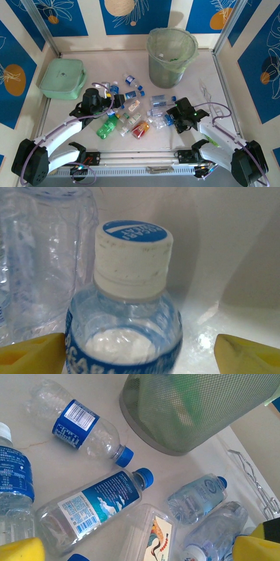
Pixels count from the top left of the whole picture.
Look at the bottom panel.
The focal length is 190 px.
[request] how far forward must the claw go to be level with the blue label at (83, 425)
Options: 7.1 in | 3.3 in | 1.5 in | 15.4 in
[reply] 7.1 in
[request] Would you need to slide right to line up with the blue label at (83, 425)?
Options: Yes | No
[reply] No
